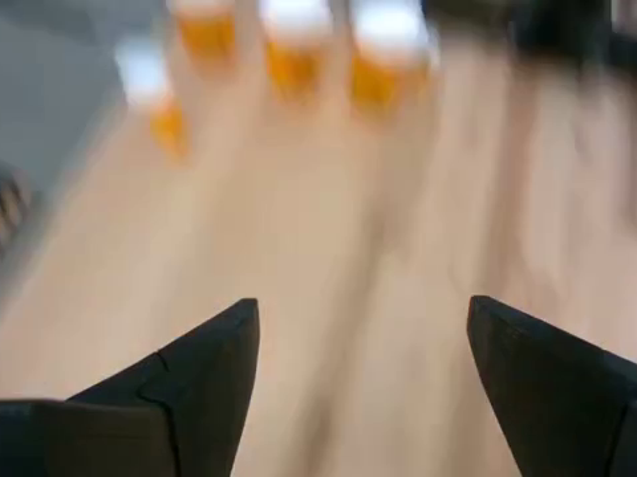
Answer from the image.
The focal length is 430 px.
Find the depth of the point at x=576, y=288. approximately 42.9 centimetres
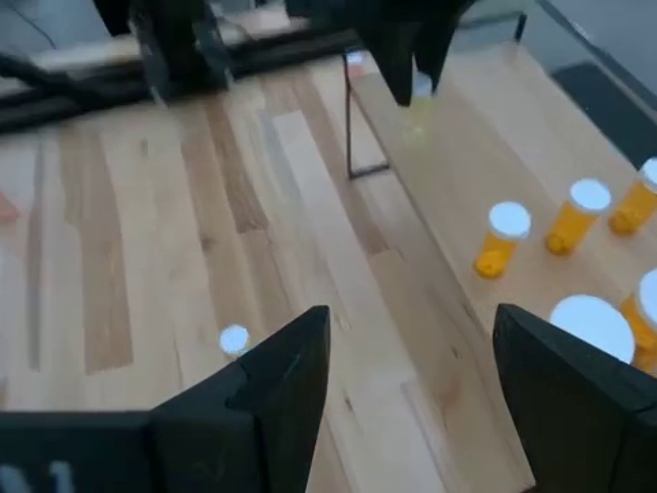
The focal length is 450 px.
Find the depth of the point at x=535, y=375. approximately 7.9 centimetres
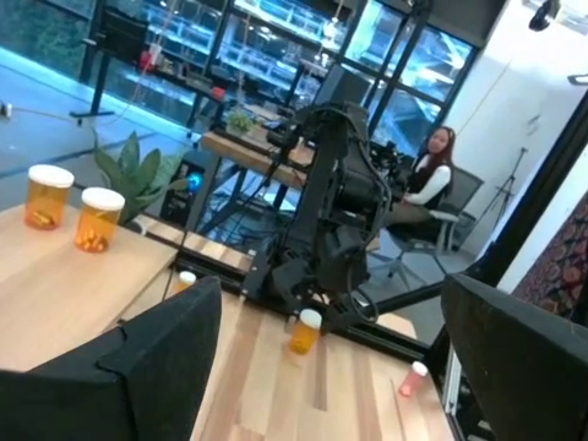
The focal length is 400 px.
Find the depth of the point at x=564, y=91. approximately 448.8 centimetres
